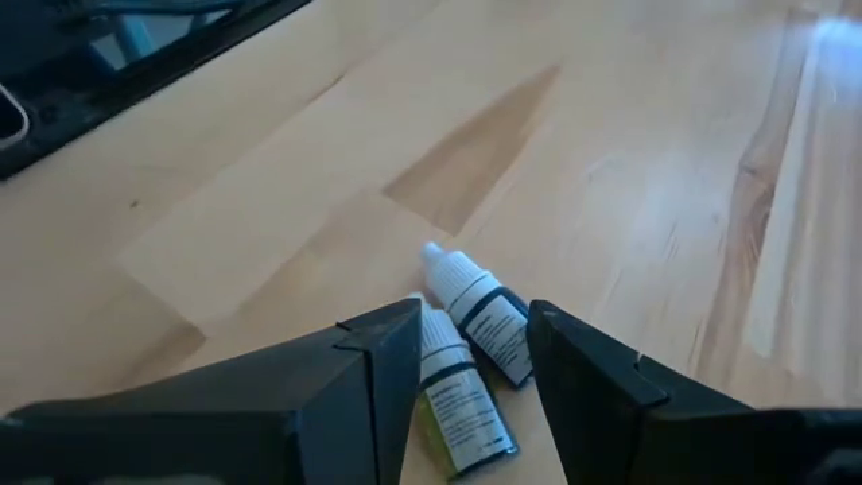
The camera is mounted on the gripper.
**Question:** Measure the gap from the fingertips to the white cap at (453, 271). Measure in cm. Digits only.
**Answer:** 1.5

